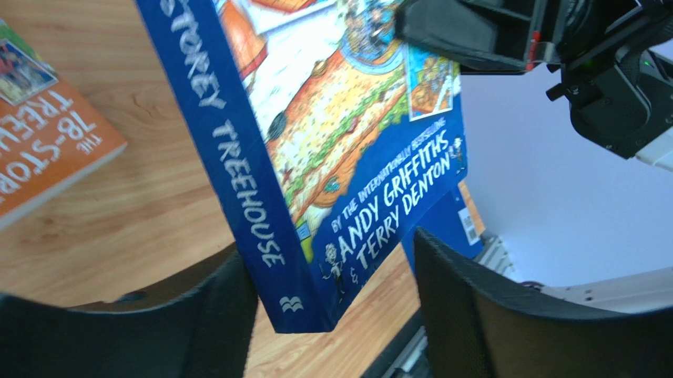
Estimate the straight-line distance from the gripper tips to the orange book at (59, 139).
23.6 cm

how far do the fingers have to go forward to get to the bright blue book at (318, 104)
0.9 cm

Where is the bright blue book at (318, 104) left-right relative to the gripper fingers, and how far?
left 0.6 cm

